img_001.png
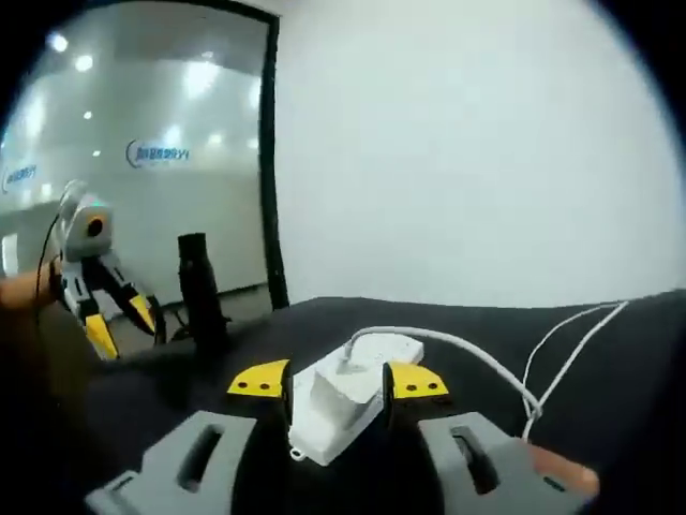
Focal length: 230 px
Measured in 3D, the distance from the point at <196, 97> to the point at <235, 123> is 20.9 cm.
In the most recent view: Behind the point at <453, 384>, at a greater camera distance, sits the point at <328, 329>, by 22.7 cm.
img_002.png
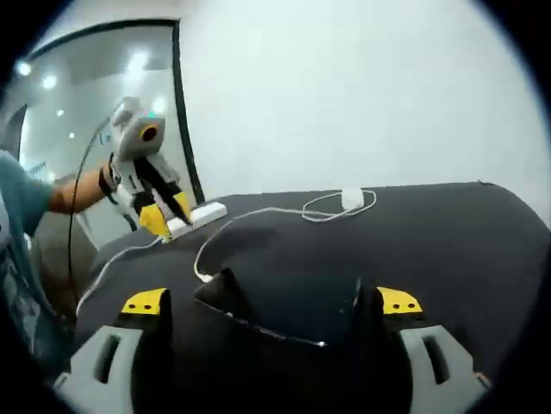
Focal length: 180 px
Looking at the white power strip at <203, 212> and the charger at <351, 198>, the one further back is the white power strip.
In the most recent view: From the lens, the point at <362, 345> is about 8.3 cm away.
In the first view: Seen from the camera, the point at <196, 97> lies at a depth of 55.1 cm.
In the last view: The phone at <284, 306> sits 13.6 cm from the camera.
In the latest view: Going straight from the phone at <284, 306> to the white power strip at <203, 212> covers 41.6 cm.
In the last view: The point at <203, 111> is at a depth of 82.2 cm.
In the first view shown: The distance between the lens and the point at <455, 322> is 37.2 cm.
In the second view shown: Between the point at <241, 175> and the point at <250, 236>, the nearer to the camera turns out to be the point at <250, 236>.
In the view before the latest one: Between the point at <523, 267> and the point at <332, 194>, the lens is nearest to the point at <523, 267>.
